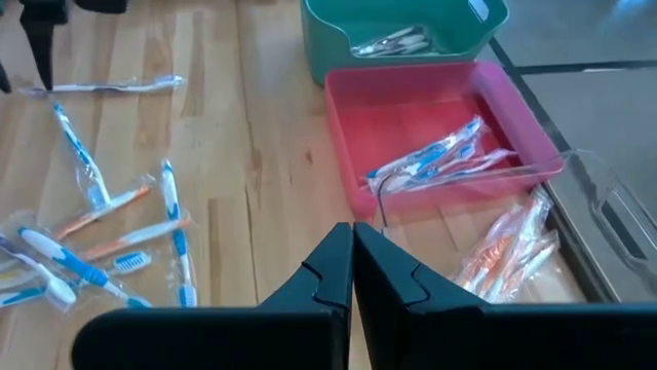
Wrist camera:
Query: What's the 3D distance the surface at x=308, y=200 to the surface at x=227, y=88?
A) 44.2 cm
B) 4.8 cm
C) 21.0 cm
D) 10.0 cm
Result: C) 21.0 cm
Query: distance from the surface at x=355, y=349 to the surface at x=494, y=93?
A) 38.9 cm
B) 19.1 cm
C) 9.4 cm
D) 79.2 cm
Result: A) 38.9 cm
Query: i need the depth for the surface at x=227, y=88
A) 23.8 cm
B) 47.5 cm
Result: B) 47.5 cm
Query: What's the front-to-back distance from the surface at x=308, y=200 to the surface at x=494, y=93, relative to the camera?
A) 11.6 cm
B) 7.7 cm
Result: B) 7.7 cm
